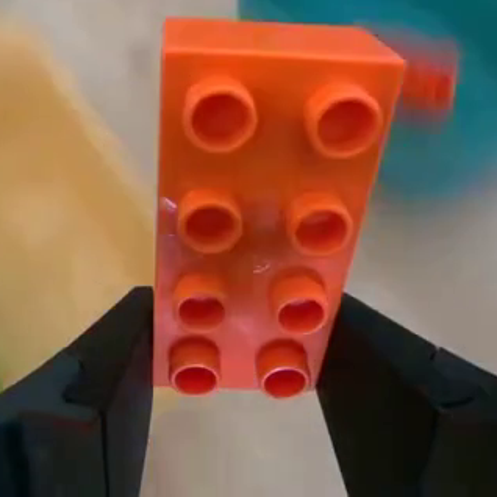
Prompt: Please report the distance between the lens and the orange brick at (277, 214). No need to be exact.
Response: about 7 cm

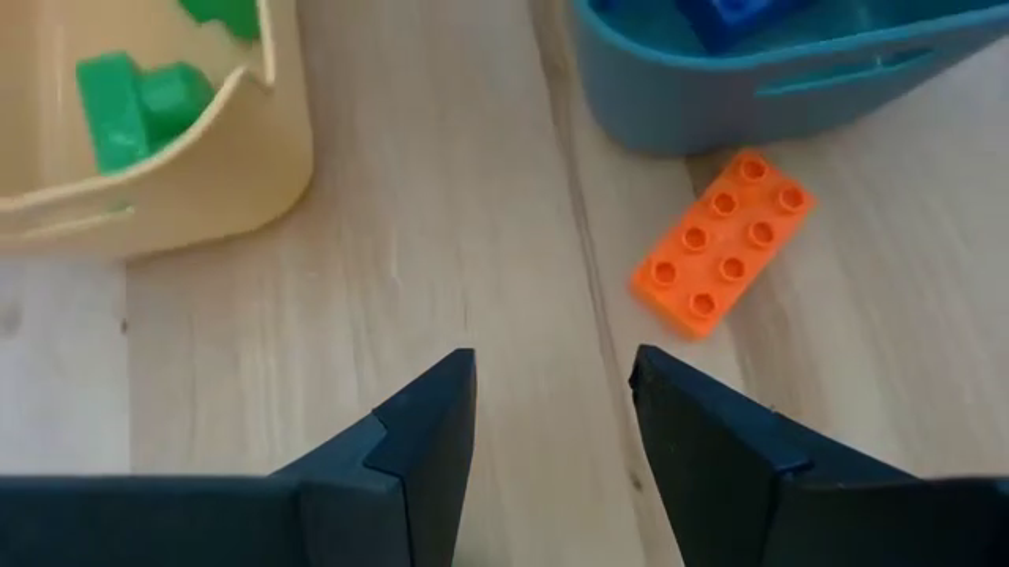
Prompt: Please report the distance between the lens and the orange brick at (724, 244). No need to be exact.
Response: about 18 cm

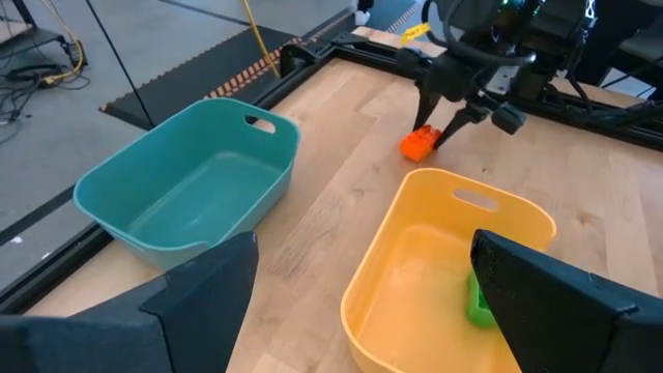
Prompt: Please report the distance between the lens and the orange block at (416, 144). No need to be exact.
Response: about 46 cm

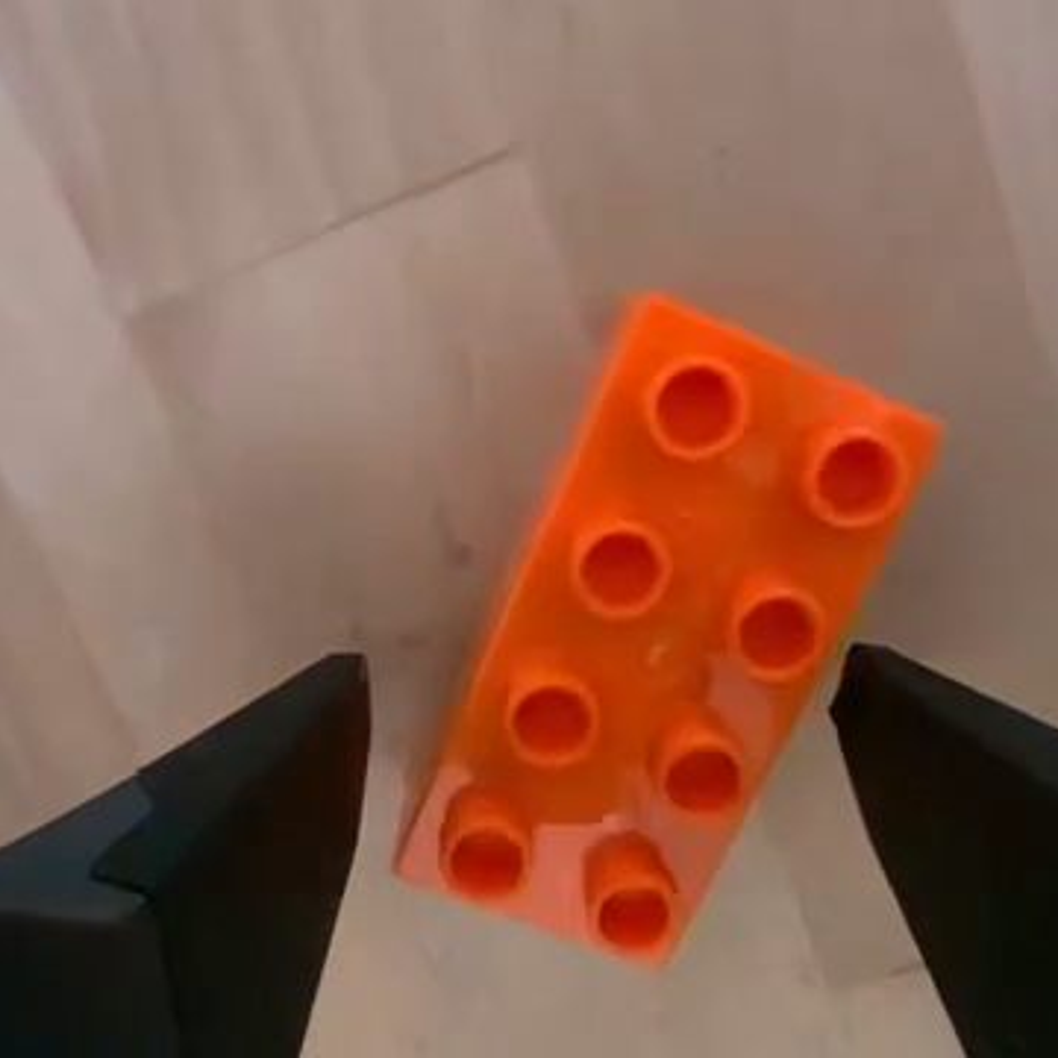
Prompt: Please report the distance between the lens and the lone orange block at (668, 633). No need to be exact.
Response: about 9 cm

